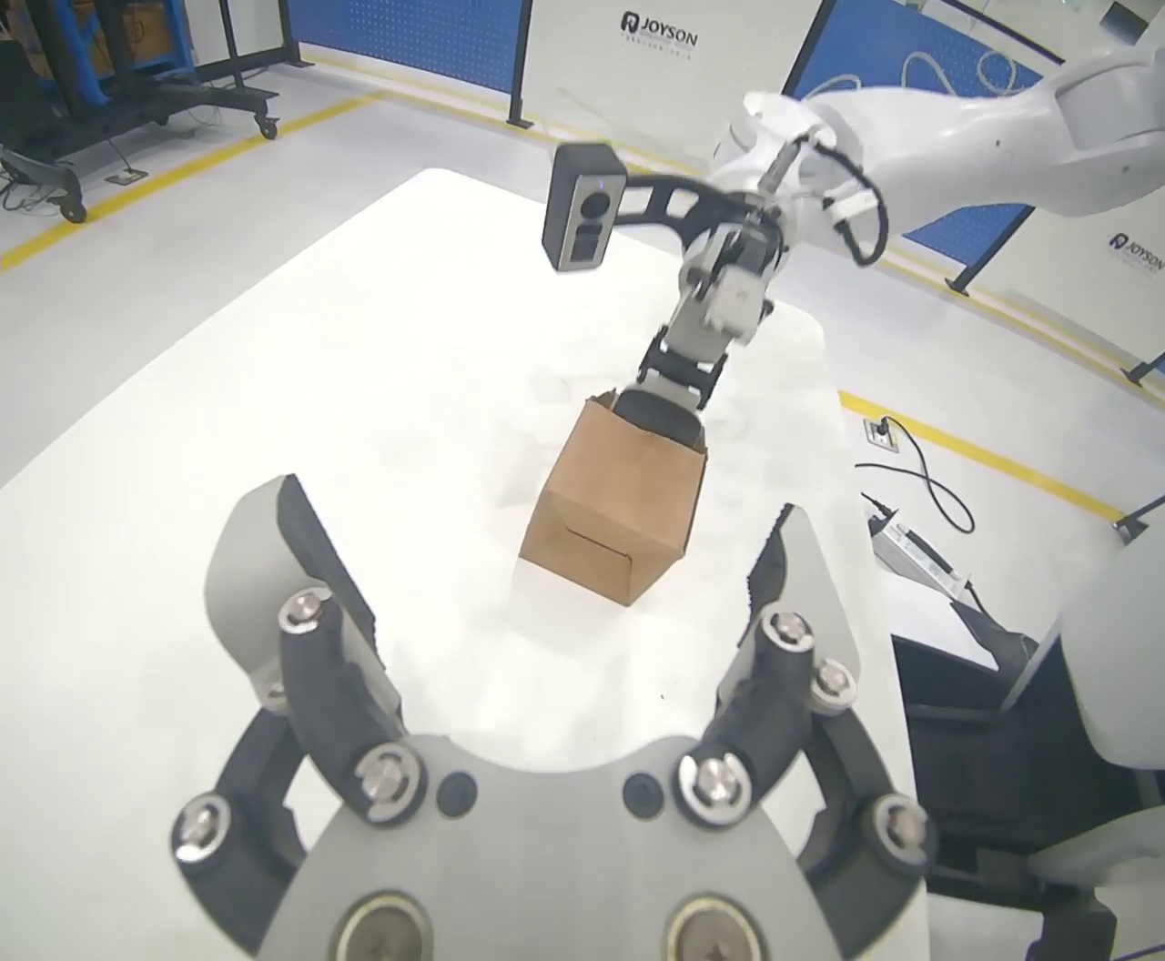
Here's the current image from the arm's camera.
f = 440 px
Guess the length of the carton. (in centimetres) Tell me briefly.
around 13.6cm
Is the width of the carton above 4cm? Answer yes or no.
Yes.
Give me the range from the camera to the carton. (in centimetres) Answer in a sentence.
The camera is 23.1cm from the carton.
